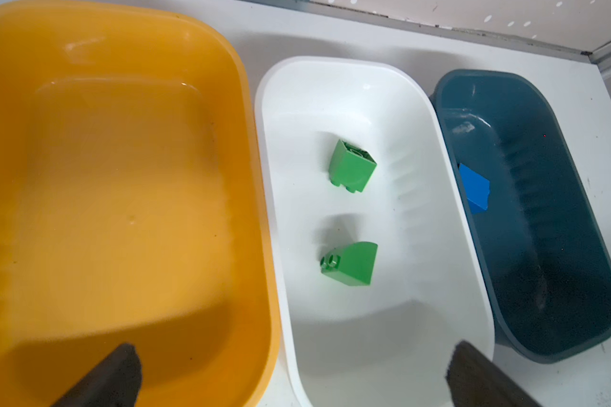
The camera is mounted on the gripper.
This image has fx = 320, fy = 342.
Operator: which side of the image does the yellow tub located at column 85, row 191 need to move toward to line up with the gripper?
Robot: right
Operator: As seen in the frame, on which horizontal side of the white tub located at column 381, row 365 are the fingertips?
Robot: left
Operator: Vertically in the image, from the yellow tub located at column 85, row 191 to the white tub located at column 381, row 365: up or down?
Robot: down
